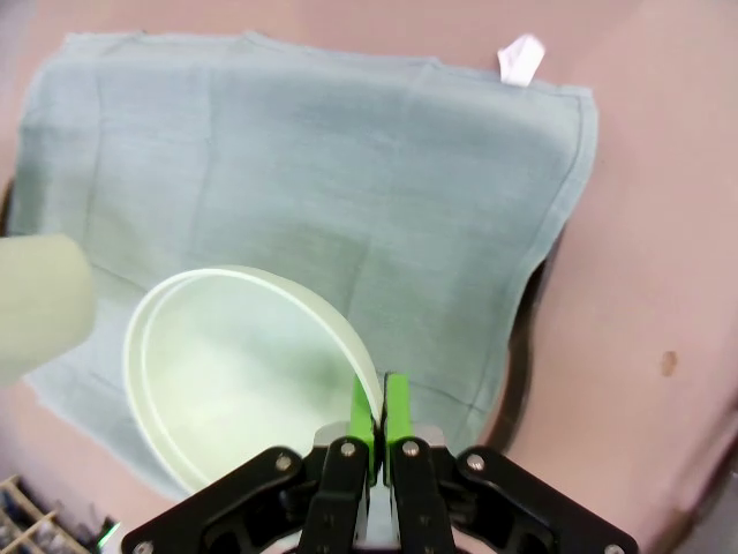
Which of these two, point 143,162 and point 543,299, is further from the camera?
point 143,162

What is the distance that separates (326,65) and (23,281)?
18.4 centimetres

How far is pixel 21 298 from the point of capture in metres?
0.14

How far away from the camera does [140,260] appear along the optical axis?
0.844 feet

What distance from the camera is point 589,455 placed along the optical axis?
0.726ft

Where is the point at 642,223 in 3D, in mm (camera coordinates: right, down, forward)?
(146, -33, 191)

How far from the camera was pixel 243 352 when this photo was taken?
168 millimetres

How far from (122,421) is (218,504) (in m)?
0.27

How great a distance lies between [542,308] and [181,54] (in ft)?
0.84

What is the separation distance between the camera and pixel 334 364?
15.9cm

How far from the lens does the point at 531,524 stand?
8.2 cm

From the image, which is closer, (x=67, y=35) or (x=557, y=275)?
(x=557, y=275)

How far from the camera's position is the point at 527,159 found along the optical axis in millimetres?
180

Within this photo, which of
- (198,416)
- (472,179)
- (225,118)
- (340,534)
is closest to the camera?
(340,534)

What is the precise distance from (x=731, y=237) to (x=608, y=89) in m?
0.11

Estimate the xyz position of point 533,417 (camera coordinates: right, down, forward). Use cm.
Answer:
(9.5, 7.7, 22.5)

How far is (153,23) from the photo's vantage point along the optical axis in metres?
0.23

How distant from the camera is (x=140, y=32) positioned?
234 mm

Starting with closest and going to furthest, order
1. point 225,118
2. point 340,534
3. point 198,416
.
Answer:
point 340,534, point 198,416, point 225,118

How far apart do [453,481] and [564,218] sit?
12.8 cm

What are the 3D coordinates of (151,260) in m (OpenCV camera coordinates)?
(-0.146, -0.016, 0.255)

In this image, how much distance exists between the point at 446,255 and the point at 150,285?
0.640 ft

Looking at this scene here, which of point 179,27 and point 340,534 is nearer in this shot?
point 340,534
